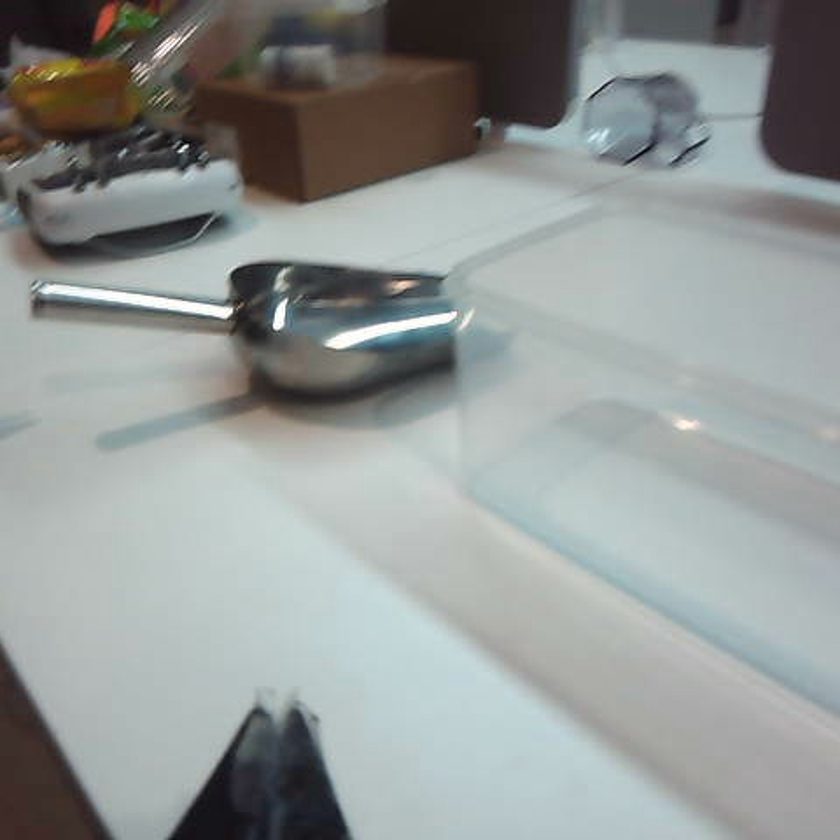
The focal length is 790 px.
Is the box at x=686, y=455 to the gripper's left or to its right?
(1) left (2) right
2

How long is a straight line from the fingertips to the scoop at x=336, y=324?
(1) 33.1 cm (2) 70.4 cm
1

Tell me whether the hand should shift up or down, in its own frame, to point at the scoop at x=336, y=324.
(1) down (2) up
1

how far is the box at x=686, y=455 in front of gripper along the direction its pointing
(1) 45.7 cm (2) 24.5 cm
2

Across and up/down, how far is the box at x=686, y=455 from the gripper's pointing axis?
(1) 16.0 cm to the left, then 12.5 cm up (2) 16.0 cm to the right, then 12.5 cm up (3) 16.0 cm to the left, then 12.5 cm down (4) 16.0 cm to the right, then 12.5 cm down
4

